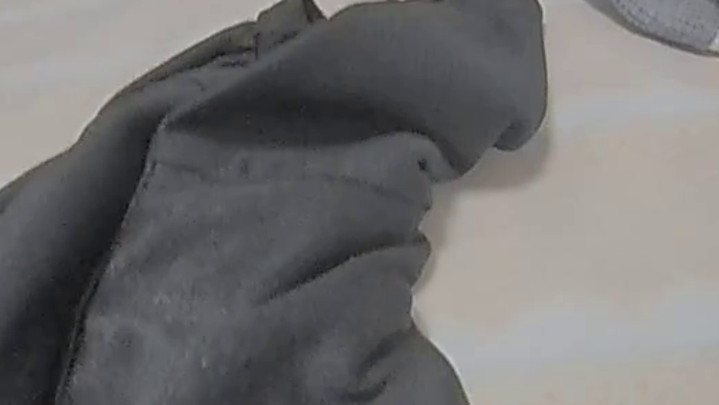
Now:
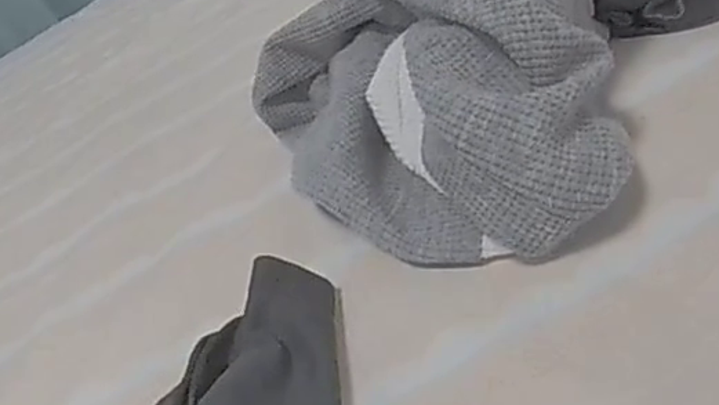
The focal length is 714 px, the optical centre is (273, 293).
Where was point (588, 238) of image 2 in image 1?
out of view
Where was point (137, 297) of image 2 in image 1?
out of view
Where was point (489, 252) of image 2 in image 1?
out of view
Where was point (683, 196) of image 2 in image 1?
out of view
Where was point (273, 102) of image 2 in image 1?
out of view
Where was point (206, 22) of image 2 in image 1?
out of view
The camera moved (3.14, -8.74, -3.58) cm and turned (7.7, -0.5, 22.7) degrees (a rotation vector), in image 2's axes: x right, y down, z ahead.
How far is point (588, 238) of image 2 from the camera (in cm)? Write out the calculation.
Same point in image 1: out of view, so can't triangulate
Estimated depth ≈ 23.2 cm
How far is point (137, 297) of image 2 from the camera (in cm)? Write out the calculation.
Same point in image 1: out of view, so can't triangulate
Estimated depth ≈ 33.3 cm
